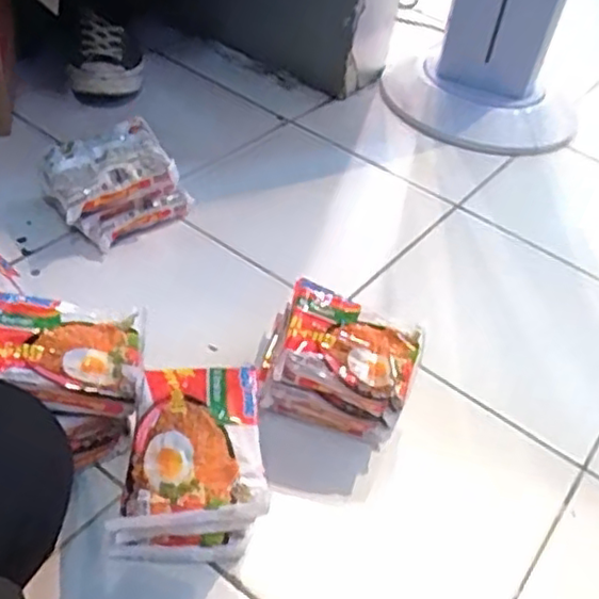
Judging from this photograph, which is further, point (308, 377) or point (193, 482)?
point (308, 377)

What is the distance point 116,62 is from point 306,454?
69.5cm

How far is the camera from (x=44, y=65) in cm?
105.5

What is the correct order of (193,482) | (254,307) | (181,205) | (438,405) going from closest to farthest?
(193,482)
(438,405)
(254,307)
(181,205)

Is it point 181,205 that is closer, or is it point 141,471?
point 141,471

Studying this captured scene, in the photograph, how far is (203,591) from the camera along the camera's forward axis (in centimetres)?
53.4

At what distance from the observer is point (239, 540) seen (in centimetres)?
54.6

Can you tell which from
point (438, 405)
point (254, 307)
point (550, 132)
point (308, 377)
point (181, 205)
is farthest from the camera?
point (550, 132)

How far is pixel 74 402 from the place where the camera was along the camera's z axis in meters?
0.555

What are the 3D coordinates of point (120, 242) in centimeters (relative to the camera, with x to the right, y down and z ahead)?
(-20.6, -6.6, 81.3)

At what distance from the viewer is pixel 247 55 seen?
1.201m

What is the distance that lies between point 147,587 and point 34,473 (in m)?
0.136

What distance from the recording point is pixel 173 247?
2.697 feet

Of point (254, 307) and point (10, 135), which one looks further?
point (10, 135)

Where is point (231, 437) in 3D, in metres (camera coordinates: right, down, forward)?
(-0.050, 0.103, 0.522)

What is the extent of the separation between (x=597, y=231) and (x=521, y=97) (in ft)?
0.888

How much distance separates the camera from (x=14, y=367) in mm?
542

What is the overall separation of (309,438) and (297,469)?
32 millimetres

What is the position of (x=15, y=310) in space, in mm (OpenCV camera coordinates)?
(-233, 9, 580)

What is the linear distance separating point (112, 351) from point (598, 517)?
1.493 ft

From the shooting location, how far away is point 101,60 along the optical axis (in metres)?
1.054

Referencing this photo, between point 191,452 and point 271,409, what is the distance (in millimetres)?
151

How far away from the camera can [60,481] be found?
47.7cm
